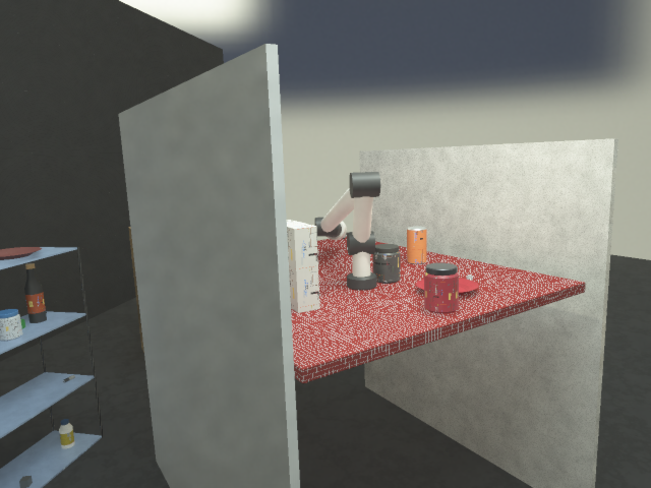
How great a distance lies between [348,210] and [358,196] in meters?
0.155

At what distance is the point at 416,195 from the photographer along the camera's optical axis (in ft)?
6.530

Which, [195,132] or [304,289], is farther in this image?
[304,289]

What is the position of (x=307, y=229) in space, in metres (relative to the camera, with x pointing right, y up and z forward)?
(-0.042, 0.035, 1.155)

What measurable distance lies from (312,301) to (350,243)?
0.226m

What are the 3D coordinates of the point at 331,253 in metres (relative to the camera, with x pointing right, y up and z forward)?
(0.022, -0.037, 1.883)

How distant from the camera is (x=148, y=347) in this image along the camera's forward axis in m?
1.772

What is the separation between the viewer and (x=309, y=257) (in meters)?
1.168

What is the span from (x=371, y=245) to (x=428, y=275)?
0.244 meters

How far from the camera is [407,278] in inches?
57.89

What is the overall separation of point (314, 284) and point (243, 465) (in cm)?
43.2

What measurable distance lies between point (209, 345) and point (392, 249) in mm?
571

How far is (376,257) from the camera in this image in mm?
1410

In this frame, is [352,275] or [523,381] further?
[523,381]

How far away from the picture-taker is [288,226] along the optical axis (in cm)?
118.0

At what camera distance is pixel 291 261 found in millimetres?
1177

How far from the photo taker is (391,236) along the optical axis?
7.077 ft

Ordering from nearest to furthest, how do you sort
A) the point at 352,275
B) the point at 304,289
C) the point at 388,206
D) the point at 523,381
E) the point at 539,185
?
the point at 304,289, the point at 352,275, the point at 539,185, the point at 523,381, the point at 388,206

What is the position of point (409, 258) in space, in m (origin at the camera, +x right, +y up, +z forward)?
(0.284, -0.050, 1.652)

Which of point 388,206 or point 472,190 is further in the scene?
point 388,206

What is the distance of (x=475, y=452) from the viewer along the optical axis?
1898 mm

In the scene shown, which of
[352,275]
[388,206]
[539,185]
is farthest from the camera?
[388,206]

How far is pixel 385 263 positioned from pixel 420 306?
237 millimetres
